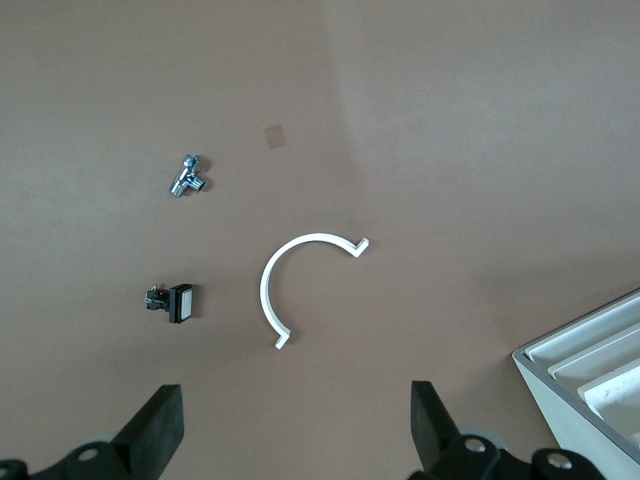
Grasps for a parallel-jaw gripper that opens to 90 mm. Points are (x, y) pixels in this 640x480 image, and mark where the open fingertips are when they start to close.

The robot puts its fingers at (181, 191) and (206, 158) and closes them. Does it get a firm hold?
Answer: No

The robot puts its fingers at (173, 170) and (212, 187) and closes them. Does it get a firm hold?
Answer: Yes

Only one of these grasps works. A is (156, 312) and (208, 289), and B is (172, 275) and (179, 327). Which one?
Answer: B

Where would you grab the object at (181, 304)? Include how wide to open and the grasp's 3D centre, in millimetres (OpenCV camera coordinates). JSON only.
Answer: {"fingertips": [[173, 278], [193, 322]], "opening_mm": 69, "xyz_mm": [-199, 80, 549]}

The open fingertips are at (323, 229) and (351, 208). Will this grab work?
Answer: No

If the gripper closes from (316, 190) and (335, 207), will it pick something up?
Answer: No

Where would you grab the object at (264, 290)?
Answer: [[269, 248], [286, 262]]

